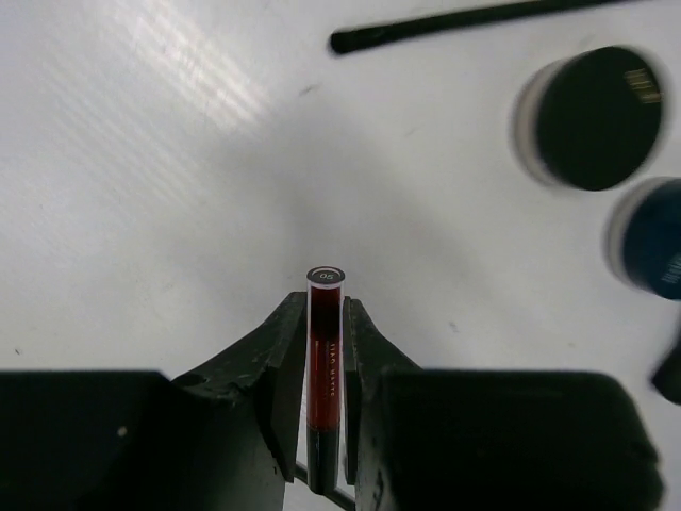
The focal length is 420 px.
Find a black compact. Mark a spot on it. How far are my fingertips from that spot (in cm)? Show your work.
Where the fingertips would meet: pixel (323, 306), depth ≈ 14.9 cm
Black compact: pixel (592, 117), depth ≈ 18.4 cm
Ahead = object depth − fingertip depth = 18.4 − 14.9 = 3.5 cm
Right of the fingertips ≈ 11.8 cm
Down from the fingertips ≈ -8.0 cm
Distance = √(ahead² + right² + down²) = √(3.5² + 11.8² + (-8.0)²) = 14.7 cm
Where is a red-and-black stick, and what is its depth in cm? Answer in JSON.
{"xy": [325, 356], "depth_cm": 14.7}
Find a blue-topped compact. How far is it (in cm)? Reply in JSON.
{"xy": [651, 237], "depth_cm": 20.8}
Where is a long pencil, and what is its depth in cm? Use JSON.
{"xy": [478, 20], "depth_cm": 18.8}
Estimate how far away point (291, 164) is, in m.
0.192
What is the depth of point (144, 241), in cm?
19.0
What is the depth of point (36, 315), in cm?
19.1
